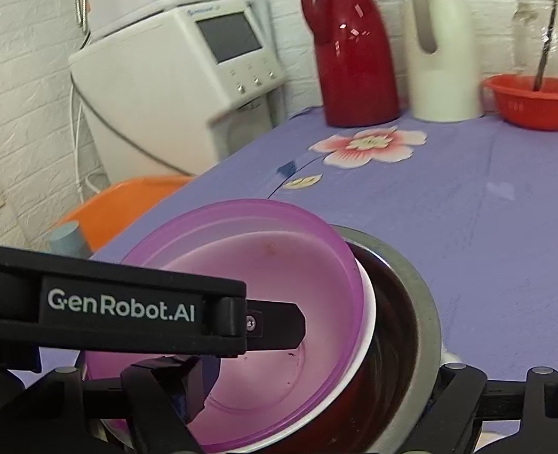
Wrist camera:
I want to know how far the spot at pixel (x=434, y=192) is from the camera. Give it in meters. 0.379
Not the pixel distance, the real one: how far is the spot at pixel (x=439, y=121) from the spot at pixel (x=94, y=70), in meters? 0.732
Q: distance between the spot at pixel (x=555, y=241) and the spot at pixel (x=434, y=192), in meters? 0.138
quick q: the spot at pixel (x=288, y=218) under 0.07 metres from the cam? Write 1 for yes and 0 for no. 0
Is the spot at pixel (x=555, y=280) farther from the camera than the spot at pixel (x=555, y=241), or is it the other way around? spot at pixel (x=555, y=241)
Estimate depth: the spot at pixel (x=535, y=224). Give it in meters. 0.293
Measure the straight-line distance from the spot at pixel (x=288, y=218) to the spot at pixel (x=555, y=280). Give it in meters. 0.213
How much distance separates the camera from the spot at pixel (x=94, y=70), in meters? 0.789
